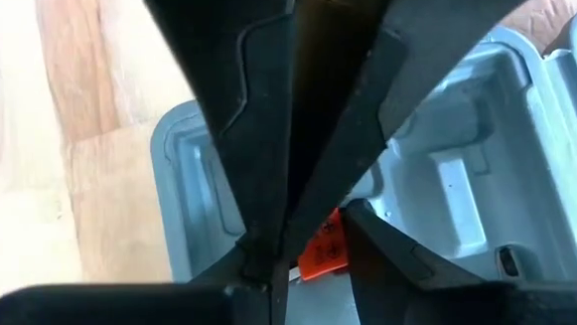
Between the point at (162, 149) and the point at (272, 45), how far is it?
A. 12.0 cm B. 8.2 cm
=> B
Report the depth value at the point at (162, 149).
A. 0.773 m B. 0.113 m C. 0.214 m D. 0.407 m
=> B
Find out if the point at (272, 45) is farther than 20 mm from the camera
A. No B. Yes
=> B
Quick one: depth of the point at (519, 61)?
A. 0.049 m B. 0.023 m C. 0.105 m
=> C
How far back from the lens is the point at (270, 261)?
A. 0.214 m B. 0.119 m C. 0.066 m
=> C
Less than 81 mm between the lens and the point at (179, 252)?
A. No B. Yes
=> A
